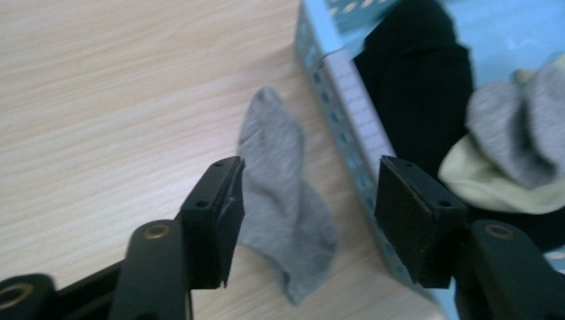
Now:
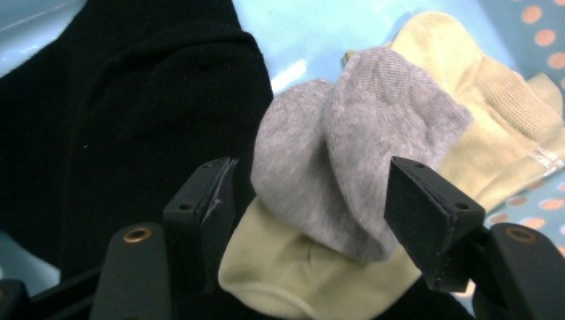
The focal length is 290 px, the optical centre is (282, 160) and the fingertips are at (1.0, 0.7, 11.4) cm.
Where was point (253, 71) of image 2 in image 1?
[467, 69]
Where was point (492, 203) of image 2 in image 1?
out of view
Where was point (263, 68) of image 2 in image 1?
[470, 69]
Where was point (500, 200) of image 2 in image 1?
out of view
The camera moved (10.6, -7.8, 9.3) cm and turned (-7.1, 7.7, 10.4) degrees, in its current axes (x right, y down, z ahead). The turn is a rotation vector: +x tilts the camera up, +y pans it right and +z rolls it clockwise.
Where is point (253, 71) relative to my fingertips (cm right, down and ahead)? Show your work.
Same point in image 1: (467, 69)
Lens distortion: small
Corrected for the turn = (467, 69) rotated by (7.1, -7.7, -10.4) degrees = (403, 7)
Shift in x = 403 - 253 = 150 px
Pixels from centre = 403 - 282 = 121 px
Depth = (focal length × move right - pixels from centre × move ahead) / shift = (290 × 10.6 - 121 × 9.3) / 150 = (3074 - 1125.3) / 150 = 1948.7 / 150 = 13.0 cm
Right of the camera = (x - centre x) × depth / focal length = (253 - 282) × 13.0 / 290 = -1.3 cm
Down from the camera = (y - centre y) × depth / focal length = (71 - 160) × 13.0 / 290 = -4.0 cm
Offset = (right, down, depth) - fingertips = (-1.3, -4.0, 13.0) - (1.0, 0.7, 11.4) = (-2.3, -4.7, 1.6) cm
If I closed now, would that point be between the fingertips? no
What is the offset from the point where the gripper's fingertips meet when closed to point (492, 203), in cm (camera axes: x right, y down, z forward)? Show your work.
Same point in image 1: out of view, so can't triangulate
Estimated depth ≈ 14.4 cm
Right of the camera = (x - centre x) × depth / focal length = (492 - 282) × 14.4 / 290 = 10.4 cm
Down from the camera = (y - centre y) × depth / focal length = (203 - 160) × 14.4 / 290 = 2.1 cm
Offset = (right, down, depth) - fingertips = (10.4, 2.1, 14.4) - (1.0, 0.7, 11.4) = (9.4, 1.4, 3.0) cm
If I closed now, would that point be between the fingertips? no
